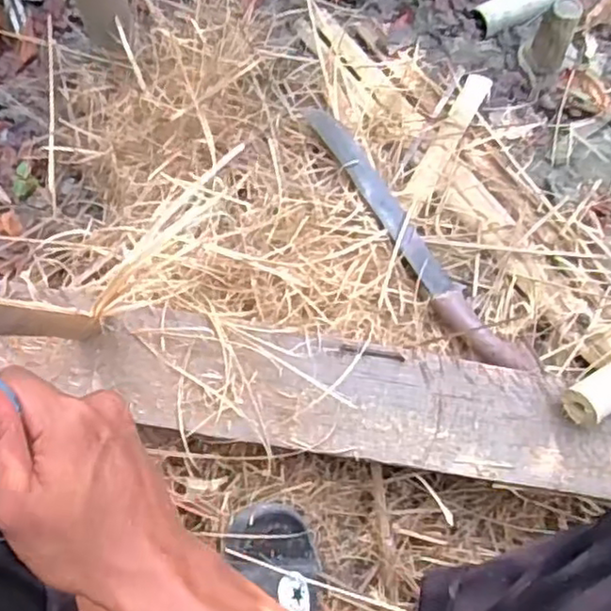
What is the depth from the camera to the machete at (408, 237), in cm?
75.7
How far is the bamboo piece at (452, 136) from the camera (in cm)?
81.5
